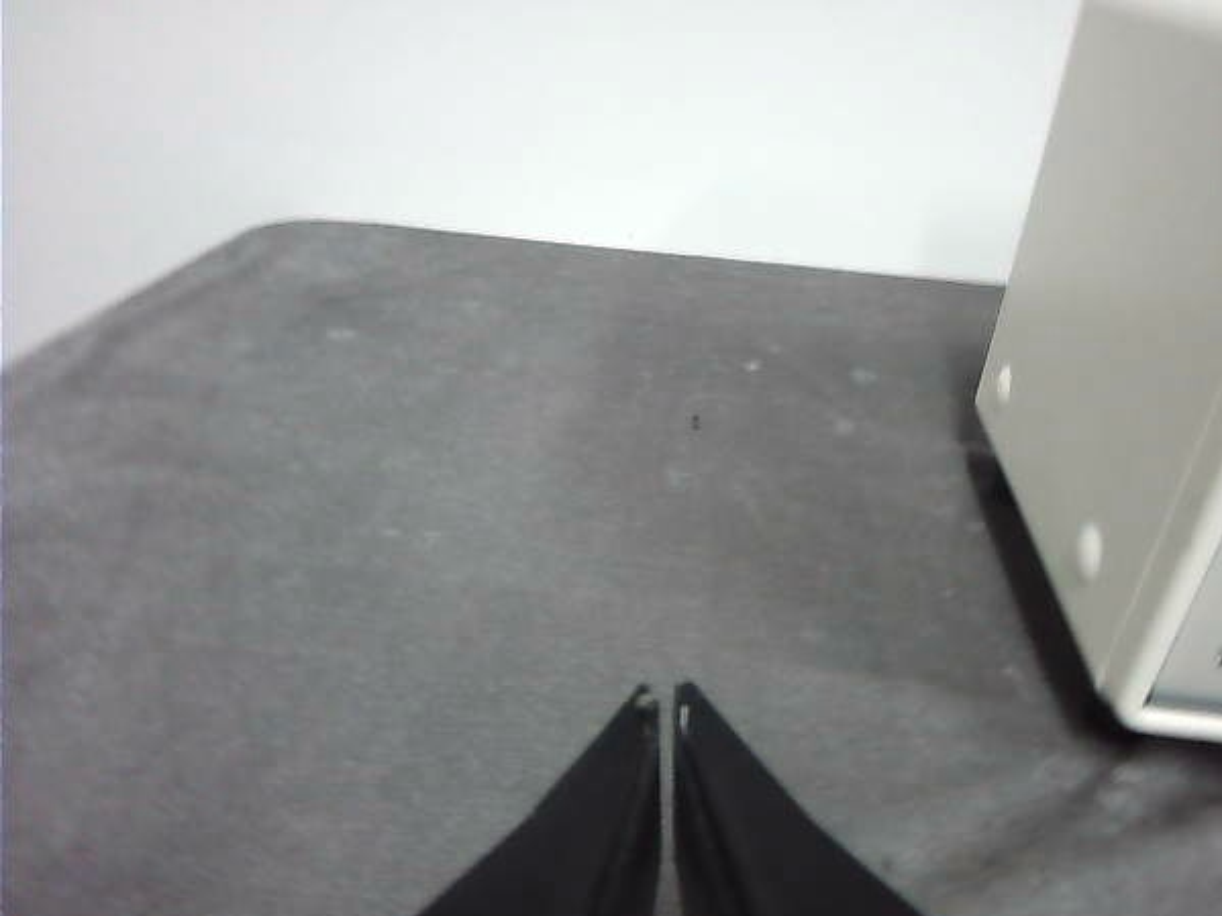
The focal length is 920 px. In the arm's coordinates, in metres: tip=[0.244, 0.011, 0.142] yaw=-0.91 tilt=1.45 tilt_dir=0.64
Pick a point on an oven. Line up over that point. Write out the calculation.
Oven: at (1174, 368)
Where the gripper would land: below the picture
Gap right in the picture ≈ 0.140 m
Gap up in the picture ≈ 0.149 m
Picture right, in the arm's axes = (cos(yaw), sin(yaw)) = (cos(-0.91), sin(-0.91)) = (0.614, -0.790)
Picture up, in the arm's axes = (-sin(yaw), cos(yaw)) = (0.790, 0.614)
Move = gap right · picture right + gap up · picture up = 0.140 · (0.614, -0.790) + 0.149 · (0.790, 0.614) = (0.204, -0.019) m
Goal = tip + move = (0.244, 0.011) + (0.204, -0.019) = (0.448, -0.008) m
Distance to move = √(0.204² + (-0.019)²) = 0.205 m
Lined up before moving (within 0.02 m)? 0.205 ≥ 0.02, so no
